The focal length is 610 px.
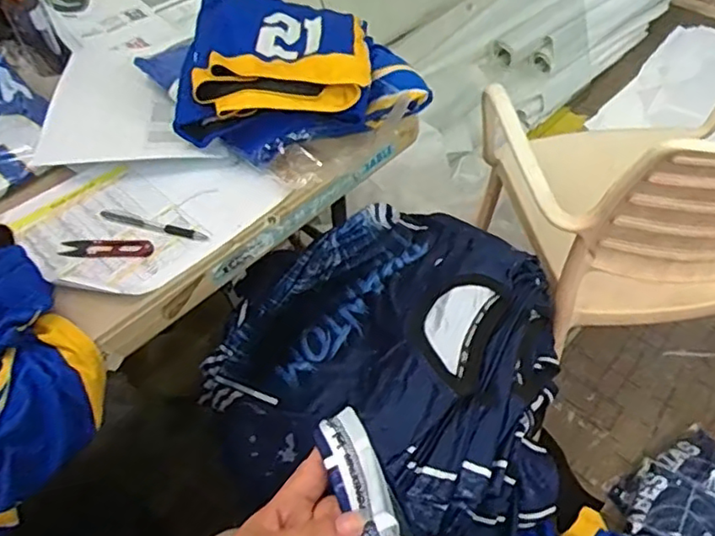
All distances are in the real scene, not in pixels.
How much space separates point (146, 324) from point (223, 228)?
130 mm

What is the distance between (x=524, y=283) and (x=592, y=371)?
1.992ft

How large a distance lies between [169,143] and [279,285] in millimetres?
307

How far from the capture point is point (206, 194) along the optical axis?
73.2 cm

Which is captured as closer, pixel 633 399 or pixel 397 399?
pixel 397 399

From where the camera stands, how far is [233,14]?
808 mm

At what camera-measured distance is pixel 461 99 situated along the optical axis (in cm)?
159.4

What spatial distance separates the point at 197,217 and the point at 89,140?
22.3cm

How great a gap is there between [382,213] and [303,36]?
1.193ft

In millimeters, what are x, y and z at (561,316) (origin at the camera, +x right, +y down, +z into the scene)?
(319, 76, 943)

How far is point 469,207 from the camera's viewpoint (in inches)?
53.10

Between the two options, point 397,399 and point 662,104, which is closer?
point 397,399

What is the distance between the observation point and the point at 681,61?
1.990 metres

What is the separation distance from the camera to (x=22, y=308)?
1.936 ft

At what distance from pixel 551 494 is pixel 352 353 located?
303 millimetres

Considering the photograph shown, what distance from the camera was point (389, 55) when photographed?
863mm

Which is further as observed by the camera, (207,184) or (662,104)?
(662,104)

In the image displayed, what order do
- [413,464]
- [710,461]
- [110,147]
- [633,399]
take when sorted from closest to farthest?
1. [413,464]
2. [110,147]
3. [710,461]
4. [633,399]

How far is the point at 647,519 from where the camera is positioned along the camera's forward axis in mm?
1111

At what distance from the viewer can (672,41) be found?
204.6cm

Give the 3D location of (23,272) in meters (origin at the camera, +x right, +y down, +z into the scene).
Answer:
(-0.319, 0.004, 0.603)

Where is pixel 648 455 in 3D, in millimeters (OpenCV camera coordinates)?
(591, 381, 1217)

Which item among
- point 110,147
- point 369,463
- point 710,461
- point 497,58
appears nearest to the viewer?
point 369,463
